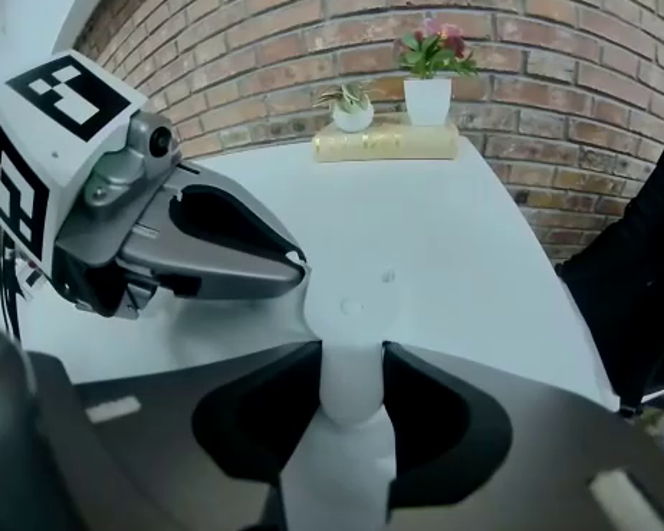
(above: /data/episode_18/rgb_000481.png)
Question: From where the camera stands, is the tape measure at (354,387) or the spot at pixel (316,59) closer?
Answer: The tape measure at (354,387).

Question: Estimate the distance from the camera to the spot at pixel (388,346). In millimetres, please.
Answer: 99 mm.

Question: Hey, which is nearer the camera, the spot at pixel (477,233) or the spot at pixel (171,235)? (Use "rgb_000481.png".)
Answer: The spot at pixel (171,235).

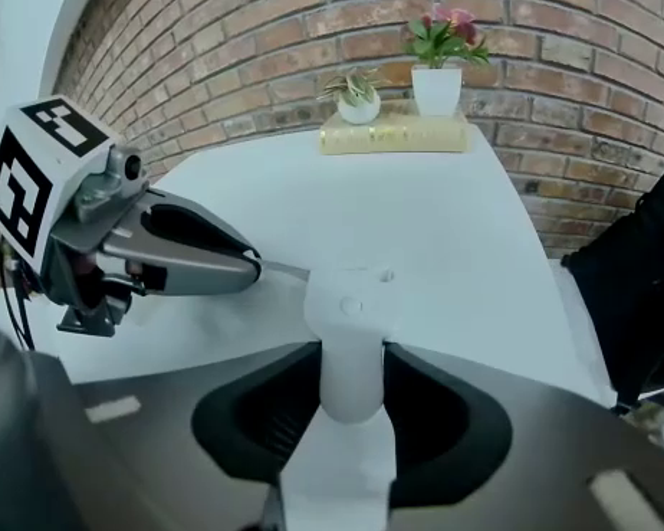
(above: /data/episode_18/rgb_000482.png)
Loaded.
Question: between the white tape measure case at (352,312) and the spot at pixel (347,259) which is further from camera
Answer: The spot at pixel (347,259).

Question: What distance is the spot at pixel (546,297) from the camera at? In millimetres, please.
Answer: 116 mm.

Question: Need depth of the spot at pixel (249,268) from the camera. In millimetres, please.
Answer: 152 mm.

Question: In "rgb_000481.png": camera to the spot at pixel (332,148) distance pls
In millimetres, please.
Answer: 309 mm.

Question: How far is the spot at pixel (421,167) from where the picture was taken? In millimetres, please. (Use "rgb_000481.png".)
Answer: 260 mm.

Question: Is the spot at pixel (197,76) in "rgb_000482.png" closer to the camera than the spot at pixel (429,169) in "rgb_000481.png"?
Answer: Nope.

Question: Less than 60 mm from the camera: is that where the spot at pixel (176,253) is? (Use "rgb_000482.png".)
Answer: Nope.

